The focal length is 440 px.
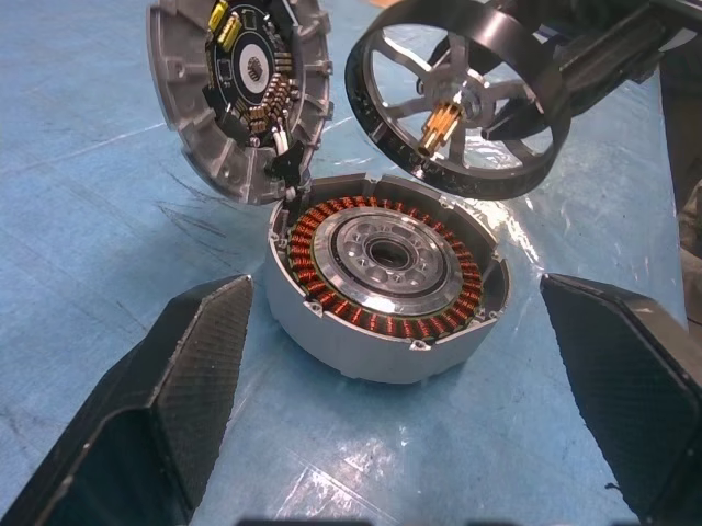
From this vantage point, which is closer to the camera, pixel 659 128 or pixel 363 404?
pixel 363 404

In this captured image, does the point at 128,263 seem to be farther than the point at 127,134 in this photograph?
No

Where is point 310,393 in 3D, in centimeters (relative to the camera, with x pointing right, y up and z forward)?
(-1.4, -4.4, 14.7)

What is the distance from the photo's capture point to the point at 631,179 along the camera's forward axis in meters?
0.346

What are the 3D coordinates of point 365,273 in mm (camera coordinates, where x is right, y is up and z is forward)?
(4, -3, 149)

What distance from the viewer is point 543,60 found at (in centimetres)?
13.2

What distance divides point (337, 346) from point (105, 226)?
0.375 ft

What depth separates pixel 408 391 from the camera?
0.155m

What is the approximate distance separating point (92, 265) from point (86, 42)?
22.1 cm

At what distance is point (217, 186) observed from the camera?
0.131m

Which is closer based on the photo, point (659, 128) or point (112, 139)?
point (112, 139)

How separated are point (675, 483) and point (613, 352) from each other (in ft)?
0.070

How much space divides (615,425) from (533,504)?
8.1 cm

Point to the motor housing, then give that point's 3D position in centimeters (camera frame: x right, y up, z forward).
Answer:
(363, 349), at (0.3, -2.5, 12.8)

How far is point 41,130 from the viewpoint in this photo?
0.212 meters

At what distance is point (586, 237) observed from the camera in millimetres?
269

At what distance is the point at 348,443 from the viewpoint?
13.8 cm

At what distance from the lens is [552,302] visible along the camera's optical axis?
0.101m
